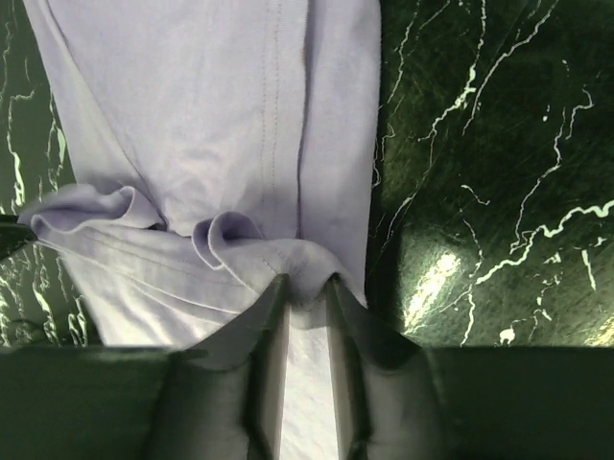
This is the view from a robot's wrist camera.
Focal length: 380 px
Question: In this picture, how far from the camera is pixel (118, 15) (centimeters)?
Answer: 20.4 centimeters.

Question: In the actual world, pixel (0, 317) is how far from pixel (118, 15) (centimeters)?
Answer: 41.7 centimeters.

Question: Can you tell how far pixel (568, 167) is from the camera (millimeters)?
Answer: 139 millimeters.

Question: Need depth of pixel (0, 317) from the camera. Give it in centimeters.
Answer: 44.2 centimeters.

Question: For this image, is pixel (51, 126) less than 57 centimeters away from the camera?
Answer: Yes.

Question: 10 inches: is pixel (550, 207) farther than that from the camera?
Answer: No.

